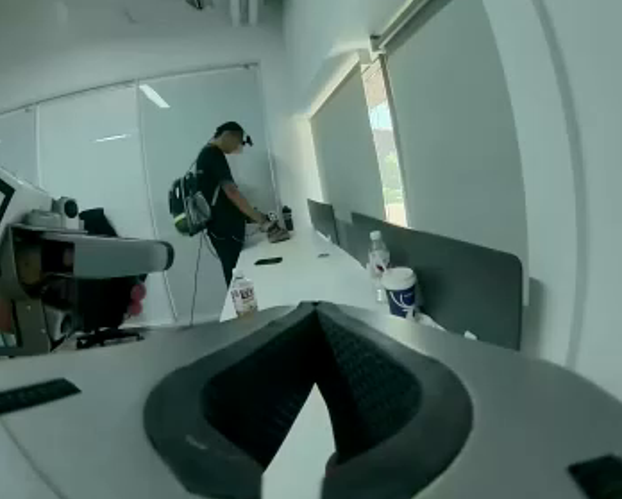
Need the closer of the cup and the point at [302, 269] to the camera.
The cup.
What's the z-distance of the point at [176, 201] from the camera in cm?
181 centimetres.
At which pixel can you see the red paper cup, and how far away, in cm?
Not found.
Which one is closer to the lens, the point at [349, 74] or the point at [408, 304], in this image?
The point at [408, 304].
